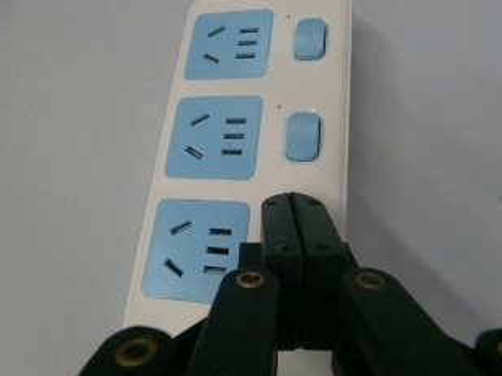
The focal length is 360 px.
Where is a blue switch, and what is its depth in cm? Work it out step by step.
Location: (309, 36)
Opposite edges: (295, 39), (324, 39)
Size in pixels = 324 - 295 = 29 px
Physical size ≈ 1.1 cm
Depth = focal length × physical size / size in pixels = 360 × 1.1 / 29 = 13.7 cm
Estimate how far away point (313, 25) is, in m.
0.137
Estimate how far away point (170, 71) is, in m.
0.184
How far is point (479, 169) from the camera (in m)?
0.136
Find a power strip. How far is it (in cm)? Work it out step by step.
Location: (254, 143)
Opposite edges: (159, 148), (345, 184)
Size in pixels = √((345 - 159)² + (184 - 148)²) = 189 px
Physical size ≈ 7.0 cm
Depth = focal length × physical size / size in pixels = 360 × 7.0 / 189 = 13.3 cm
